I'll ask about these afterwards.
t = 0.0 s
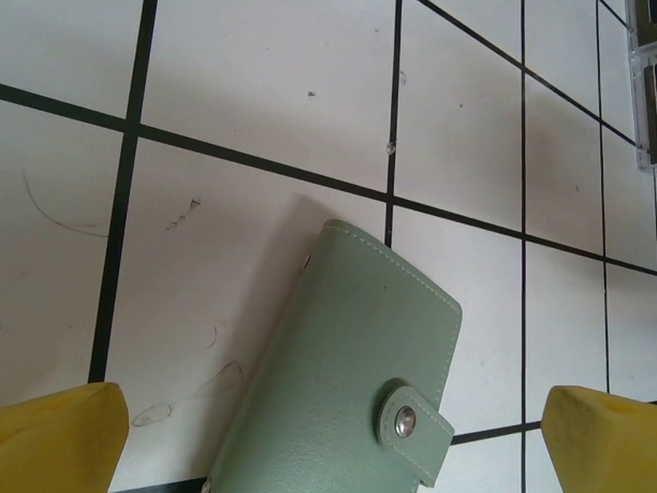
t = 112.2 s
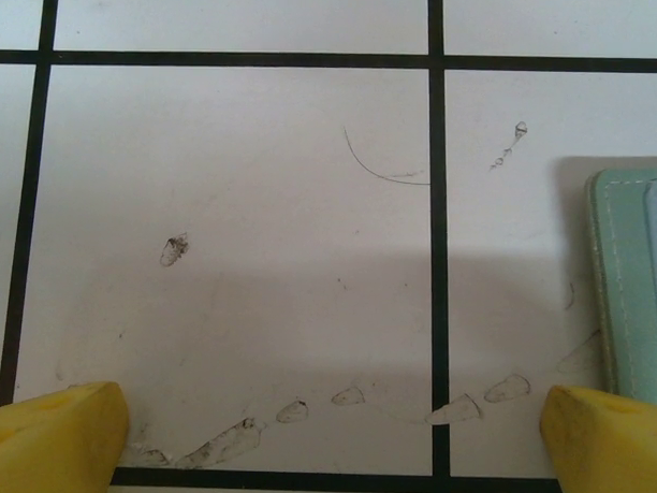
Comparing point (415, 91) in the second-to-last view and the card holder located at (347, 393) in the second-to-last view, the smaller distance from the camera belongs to the card holder located at (347, 393) in the second-to-last view.
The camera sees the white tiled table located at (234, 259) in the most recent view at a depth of 0.100 metres.
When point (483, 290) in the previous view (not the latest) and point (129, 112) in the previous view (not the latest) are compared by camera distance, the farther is point (483, 290) in the previous view (not the latest).
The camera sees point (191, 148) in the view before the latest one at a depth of 0.130 metres.
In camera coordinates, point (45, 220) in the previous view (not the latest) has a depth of 0.106 metres.
